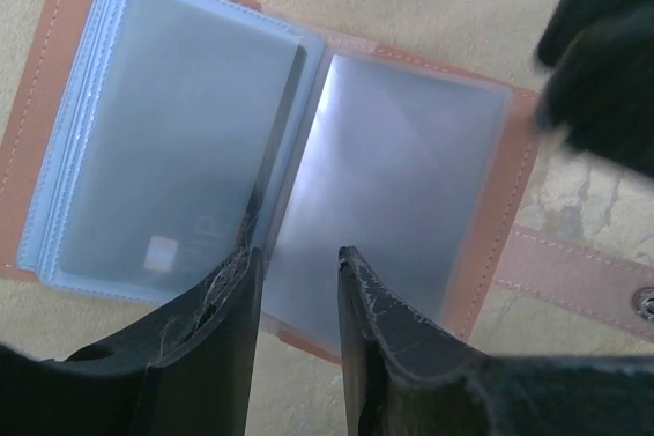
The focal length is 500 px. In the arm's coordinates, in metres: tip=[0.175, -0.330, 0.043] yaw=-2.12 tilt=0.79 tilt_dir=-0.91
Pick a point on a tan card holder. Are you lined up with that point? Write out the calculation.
Tan card holder: pixel (46, 112)
Where the gripper would land if lowered vertically: (281, 244)
Gap right in the picture ≈ -0.069 m
Gap up in the picture ≈ 0.042 m
Picture right, in the arm's axes = (cos(yaw), sin(yaw)) = (cos(-2.12), sin(-2.12)) = (-0.522, -0.853)
Picture up, in the arm's axes = (-sin(yaw), cos(yaw)) = (0.853, -0.522)
Move = gap right × picture right + gap up × picture up = -0.069 × (-0.522, -0.853) + 0.042 × (0.853, -0.522) = (0.072, 0.037) m
New position = tip + move = (0.175, -0.330) + (0.072, 0.037) = (0.247, -0.293) m
Length of the move = √(0.072² + 0.037²) = 0.081 m
Lined up (within 0.02 m)? 0.081 ≥ 0.02, so no
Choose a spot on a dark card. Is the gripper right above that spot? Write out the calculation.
Dark card: pixel (173, 147)
Where the gripper would land if lowered vertically: (281, 244)
Gap right in the picture ≈ -0.034 m
Gap up in the picture ≈ 0.032 m
Picture right, in the arm's axes = (cos(yaw), sin(yaw)) = (cos(-2.12), sin(-2.12)) = (-0.522, -0.853)
Picture up, in the arm's axes = (-sin(yaw), cos(yaw)) = (0.853, -0.522)
Move = gap right × picture right + gap up × picture up = -0.034 × (-0.522, -0.853) + 0.032 × (0.853, -0.522) = (0.045, 0.012) m
New position = tip + move = (0.175, -0.330) + (0.045, 0.012) = (0.220, -0.318) m
Length of the move = √(0.045² + 0.012²) = 0.047 m
Lined up (within 0.02 m)? 0.047 ≥ 0.02, so no
